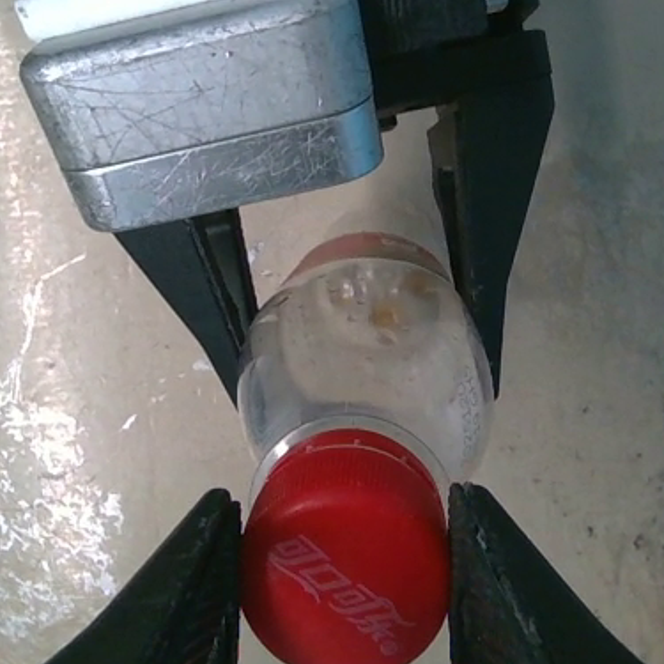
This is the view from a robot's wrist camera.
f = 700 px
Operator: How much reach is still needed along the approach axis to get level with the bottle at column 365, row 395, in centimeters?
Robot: 3.2 cm
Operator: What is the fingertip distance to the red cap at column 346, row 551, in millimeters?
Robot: 5 mm
